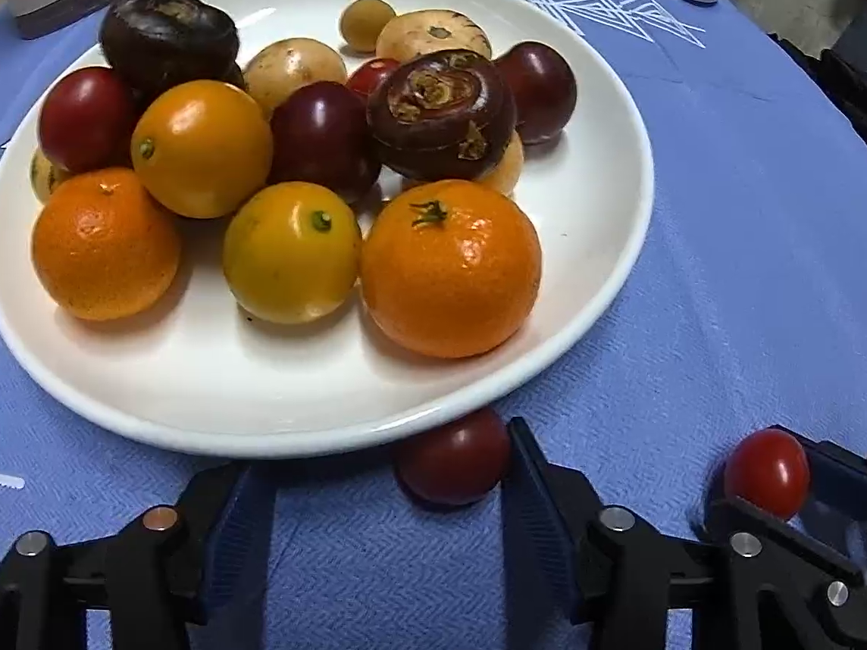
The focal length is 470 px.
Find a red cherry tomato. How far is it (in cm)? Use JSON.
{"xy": [454, 464], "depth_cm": 10.0}
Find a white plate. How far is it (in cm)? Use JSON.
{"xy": [192, 376], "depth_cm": 12.3}
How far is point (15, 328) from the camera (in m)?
0.102
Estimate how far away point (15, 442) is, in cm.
11.7
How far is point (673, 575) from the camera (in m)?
0.062
